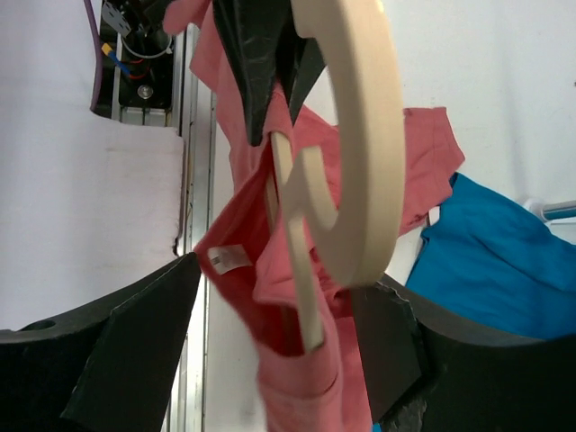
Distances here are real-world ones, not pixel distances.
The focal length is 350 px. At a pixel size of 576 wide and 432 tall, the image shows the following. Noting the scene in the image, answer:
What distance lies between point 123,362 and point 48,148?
1.586ft

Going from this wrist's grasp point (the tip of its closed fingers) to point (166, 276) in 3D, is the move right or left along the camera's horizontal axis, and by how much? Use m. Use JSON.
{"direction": "left", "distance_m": 0.032}

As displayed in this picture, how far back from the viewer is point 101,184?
46.1 centimetres

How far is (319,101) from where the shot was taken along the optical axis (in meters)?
0.537

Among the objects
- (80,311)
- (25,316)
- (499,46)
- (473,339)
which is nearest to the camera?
(473,339)

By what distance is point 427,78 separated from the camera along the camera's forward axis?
580 mm

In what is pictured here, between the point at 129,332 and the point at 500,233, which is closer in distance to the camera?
the point at 129,332

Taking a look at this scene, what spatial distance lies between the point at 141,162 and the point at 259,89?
35.5 cm

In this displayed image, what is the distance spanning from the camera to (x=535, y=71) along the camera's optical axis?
62.2 cm

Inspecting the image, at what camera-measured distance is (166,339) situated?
0.110 metres

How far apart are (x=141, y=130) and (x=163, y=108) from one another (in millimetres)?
44

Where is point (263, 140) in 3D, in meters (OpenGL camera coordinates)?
(-0.014, 0.045, -0.197)

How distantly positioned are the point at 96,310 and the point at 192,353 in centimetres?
40.7

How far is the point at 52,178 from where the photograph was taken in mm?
452

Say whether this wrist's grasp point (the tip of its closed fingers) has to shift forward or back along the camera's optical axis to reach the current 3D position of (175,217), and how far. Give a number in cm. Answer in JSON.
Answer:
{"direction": "forward", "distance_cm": 32.3}

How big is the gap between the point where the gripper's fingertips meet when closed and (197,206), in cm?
35.8

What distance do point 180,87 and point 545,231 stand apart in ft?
1.975

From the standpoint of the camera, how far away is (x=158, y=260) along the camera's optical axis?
1.511ft

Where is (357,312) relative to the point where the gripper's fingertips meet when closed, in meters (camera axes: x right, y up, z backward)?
(0.032, -0.017, 0.019)

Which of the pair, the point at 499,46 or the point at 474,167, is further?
the point at 499,46

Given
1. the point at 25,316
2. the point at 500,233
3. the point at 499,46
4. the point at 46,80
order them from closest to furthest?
the point at 25,316
the point at 46,80
the point at 500,233
the point at 499,46

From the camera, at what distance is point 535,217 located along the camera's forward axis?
54.0 cm

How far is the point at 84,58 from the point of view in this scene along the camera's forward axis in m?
0.483

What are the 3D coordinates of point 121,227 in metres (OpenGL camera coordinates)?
(-0.217, -0.008, -0.458)

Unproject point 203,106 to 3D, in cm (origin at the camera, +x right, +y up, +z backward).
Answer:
(-12.2, 16.6, -50.9)

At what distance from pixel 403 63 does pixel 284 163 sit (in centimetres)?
50.6
